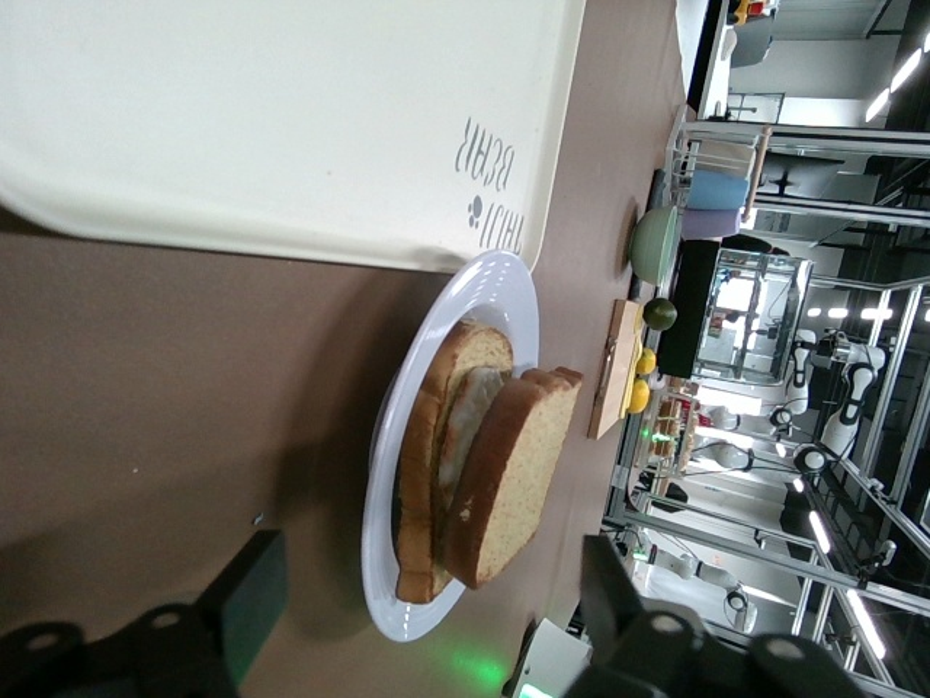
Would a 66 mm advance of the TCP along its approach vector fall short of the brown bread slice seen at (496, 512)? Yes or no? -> yes
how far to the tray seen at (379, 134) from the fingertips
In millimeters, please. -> 171 mm
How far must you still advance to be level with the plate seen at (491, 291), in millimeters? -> 153 mm
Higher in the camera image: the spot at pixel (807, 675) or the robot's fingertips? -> the robot's fingertips
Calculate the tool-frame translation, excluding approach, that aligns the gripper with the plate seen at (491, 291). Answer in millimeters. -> 22 mm to the right, 84 mm up
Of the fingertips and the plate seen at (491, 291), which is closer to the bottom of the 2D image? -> the fingertips
